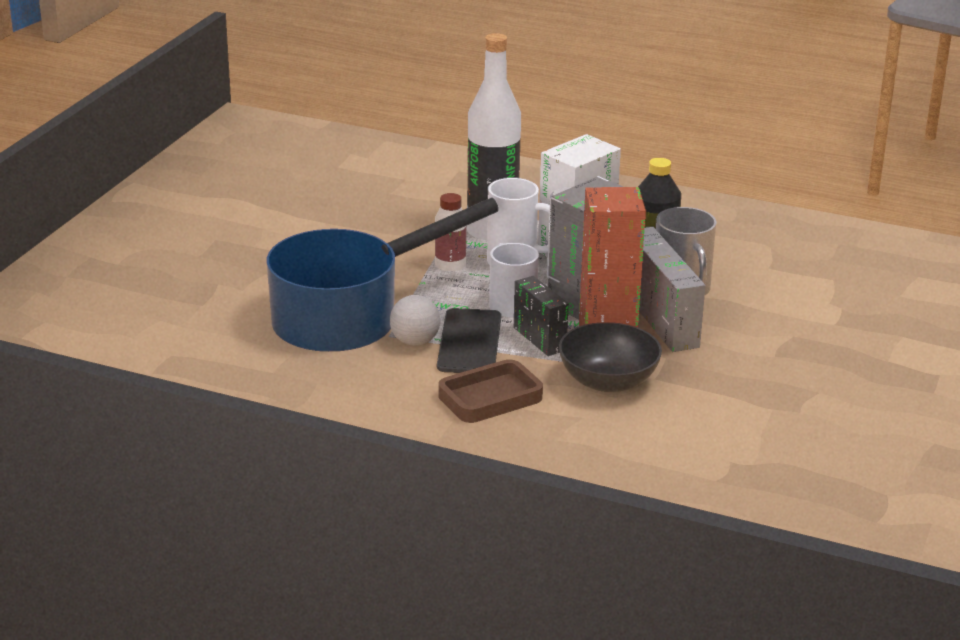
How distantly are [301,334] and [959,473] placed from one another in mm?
848

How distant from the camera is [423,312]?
234.0cm

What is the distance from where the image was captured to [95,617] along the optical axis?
2044mm

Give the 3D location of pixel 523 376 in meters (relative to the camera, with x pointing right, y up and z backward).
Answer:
(0.055, -0.072, -2.291)

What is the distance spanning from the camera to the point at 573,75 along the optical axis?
4868 mm

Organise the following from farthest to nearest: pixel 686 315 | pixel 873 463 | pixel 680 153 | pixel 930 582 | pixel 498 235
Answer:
pixel 680 153 > pixel 498 235 > pixel 686 315 > pixel 873 463 > pixel 930 582

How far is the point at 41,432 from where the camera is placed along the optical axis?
1.935 m

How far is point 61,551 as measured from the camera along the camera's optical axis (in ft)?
6.605

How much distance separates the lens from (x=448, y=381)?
227.0 cm

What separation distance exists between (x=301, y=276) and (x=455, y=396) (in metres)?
0.356

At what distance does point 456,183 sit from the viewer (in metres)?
2.802

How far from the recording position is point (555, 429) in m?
2.211

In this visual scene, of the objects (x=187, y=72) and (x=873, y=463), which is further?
(x=187, y=72)

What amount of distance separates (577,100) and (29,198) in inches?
93.29

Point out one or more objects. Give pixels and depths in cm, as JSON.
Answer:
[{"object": "pot", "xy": [340, 267], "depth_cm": 248.3}, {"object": "bottle", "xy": [452, 241], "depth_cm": 253.3}]

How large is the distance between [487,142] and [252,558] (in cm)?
86.6

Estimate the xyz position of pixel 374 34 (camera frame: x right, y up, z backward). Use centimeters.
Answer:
(-29.9, 81.0, -510.8)

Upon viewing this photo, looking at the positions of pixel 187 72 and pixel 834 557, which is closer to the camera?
pixel 834 557
